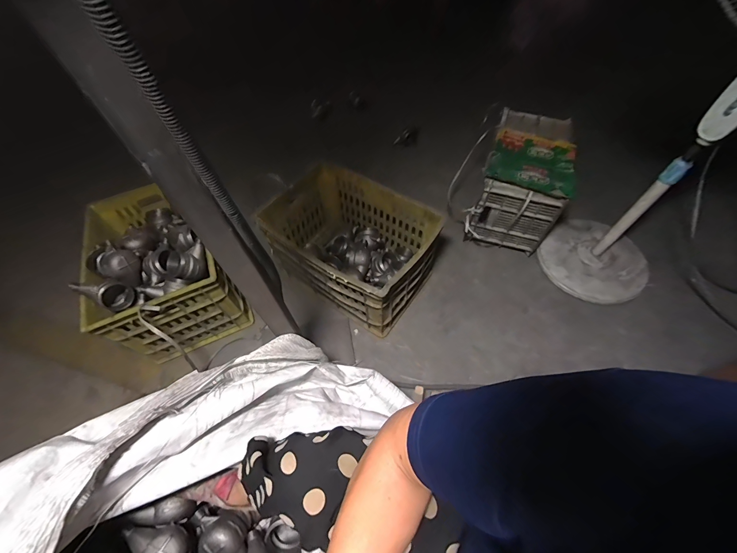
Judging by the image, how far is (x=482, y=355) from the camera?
102.9 cm

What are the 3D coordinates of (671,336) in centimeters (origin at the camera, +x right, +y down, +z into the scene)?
(98.7, 19.7, 102.1)

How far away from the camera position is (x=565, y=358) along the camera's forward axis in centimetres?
98.0

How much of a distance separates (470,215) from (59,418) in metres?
1.521

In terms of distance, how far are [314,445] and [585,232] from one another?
131.9 cm

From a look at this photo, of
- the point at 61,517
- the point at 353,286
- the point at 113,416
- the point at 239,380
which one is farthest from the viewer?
the point at 353,286

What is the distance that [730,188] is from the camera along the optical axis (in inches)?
36.74

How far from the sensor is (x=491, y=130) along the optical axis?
46.39 inches

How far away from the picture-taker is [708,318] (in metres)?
1.024

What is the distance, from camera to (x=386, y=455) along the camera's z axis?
0.316m

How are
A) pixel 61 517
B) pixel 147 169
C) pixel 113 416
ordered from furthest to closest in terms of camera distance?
pixel 113 416
pixel 61 517
pixel 147 169

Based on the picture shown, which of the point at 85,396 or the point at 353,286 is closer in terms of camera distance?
the point at 353,286

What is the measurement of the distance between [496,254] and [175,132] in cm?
119.5

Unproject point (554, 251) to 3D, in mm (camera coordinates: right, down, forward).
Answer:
(713, -96, 1197)

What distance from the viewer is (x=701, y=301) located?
105.1 cm

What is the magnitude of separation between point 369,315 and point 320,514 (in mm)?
640

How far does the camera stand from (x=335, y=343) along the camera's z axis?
1011mm

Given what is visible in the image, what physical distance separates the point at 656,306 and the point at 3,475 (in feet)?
5.379

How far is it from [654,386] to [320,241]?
1.212m

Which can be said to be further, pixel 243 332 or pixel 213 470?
pixel 243 332

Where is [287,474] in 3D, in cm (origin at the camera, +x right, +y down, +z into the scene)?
(-9.4, 23.0, 36.4)

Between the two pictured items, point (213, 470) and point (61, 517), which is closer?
point (61, 517)

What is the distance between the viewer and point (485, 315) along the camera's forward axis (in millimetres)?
1104
